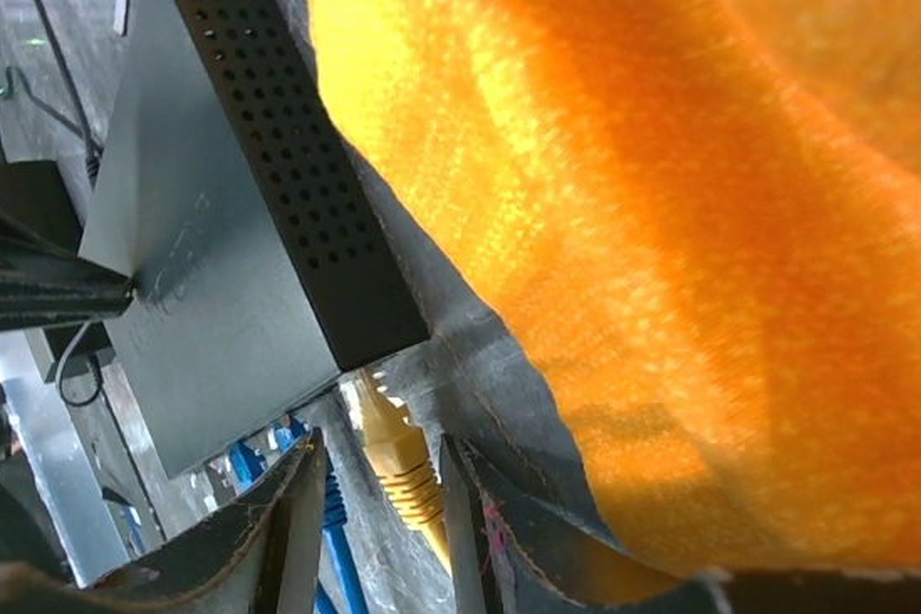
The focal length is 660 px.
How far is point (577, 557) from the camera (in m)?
0.081
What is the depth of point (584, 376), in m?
0.092
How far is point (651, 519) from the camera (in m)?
0.092
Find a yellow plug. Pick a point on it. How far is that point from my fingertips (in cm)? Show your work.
Where the fingertips would meet: at (384, 455), depth: about 14.9 cm
Yellow plug: at (393, 445), depth: about 13.7 cm
Forward = object depth - fingertip depth = 13.7 - 14.9 = -1.2 cm
Right of the fingertips: about 0.2 cm
Down from the fingertips: about -0.4 cm
Total distance = sqrt(forward^2 + right^2 + down^2) = sqrt((-1.2)^2 + 0.2^2 + (-0.4)^2) = 1.3 cm
